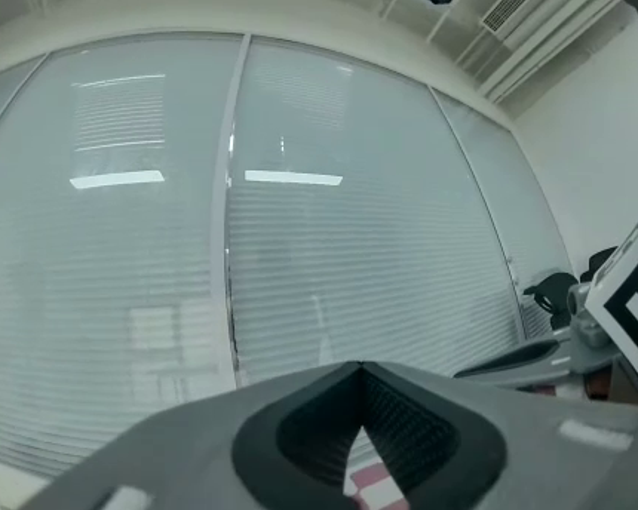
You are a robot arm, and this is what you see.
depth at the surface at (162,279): 17.1 inches
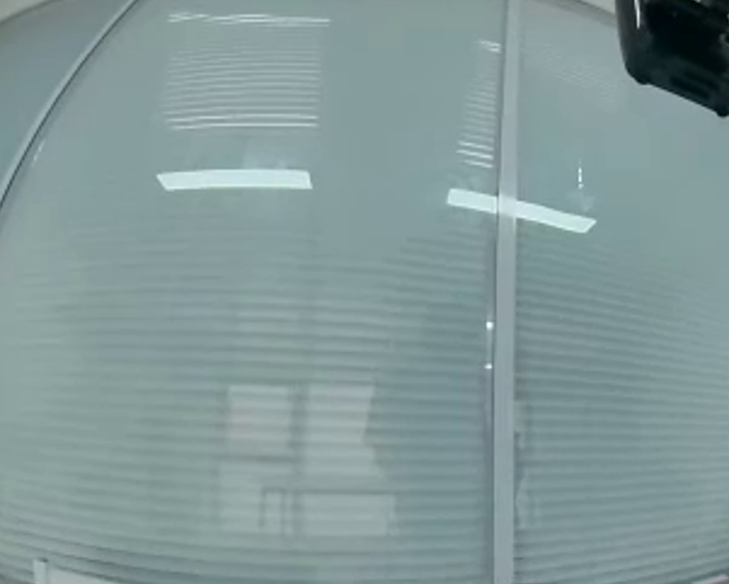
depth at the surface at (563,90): 28.9 inches
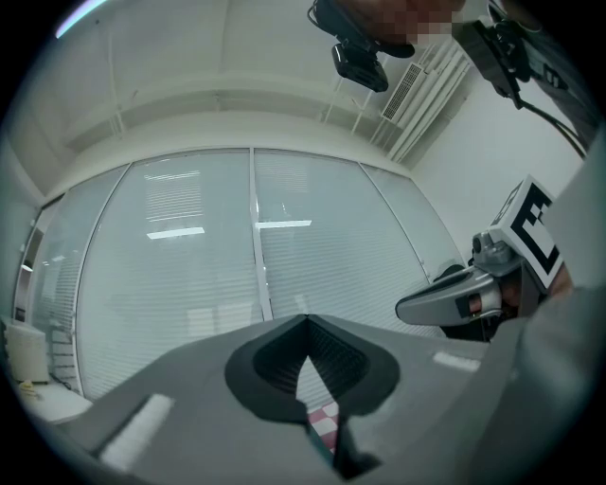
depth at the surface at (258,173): 33.5 inches
